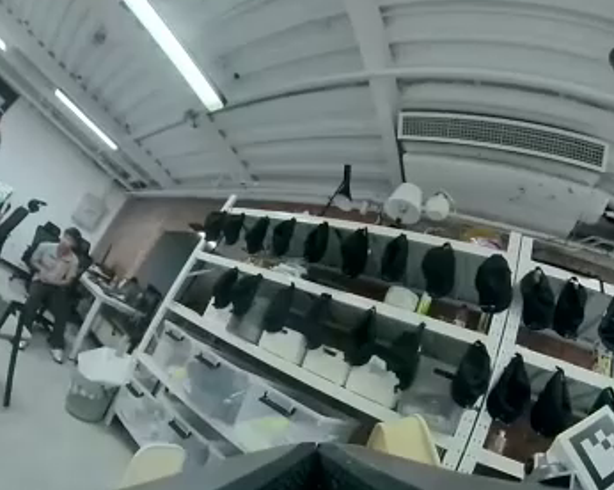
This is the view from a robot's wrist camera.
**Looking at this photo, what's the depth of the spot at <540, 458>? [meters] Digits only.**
0.139

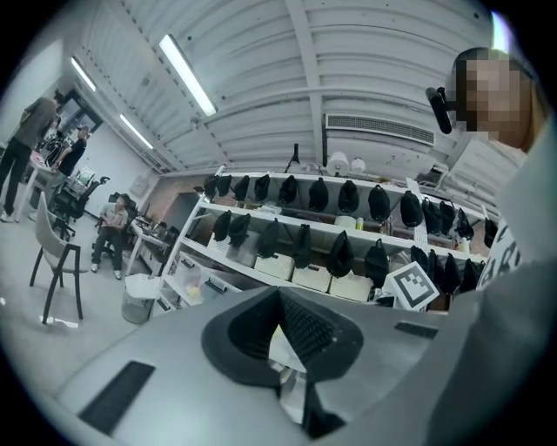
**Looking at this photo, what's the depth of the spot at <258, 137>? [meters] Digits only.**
2.026

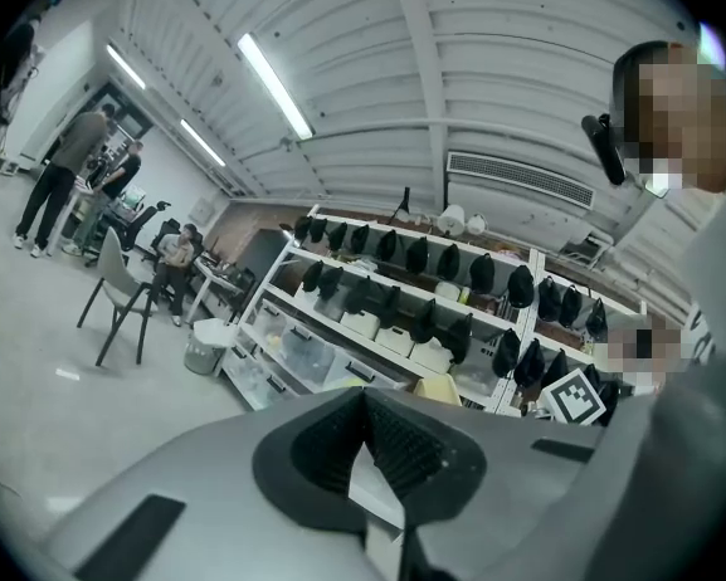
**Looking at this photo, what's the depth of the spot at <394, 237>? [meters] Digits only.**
1.352

